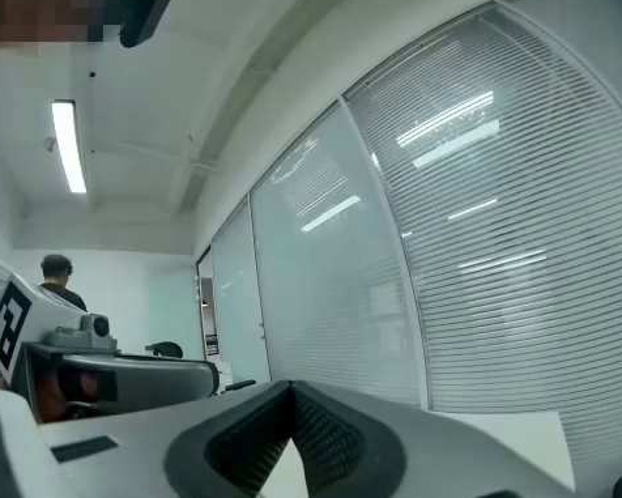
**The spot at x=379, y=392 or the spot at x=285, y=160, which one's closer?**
The spot at x=379, y=392

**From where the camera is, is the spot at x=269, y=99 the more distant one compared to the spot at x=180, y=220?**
No

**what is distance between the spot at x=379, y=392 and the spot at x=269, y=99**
About 224.5 centimeters

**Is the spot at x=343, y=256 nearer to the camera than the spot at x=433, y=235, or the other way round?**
The spot at x=433, y=235

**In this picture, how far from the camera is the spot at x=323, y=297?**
About 96.3 centimeters

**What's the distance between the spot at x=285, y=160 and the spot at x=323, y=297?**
About 95.8 centimeters

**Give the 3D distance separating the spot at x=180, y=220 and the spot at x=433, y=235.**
About 365.8 centimeters

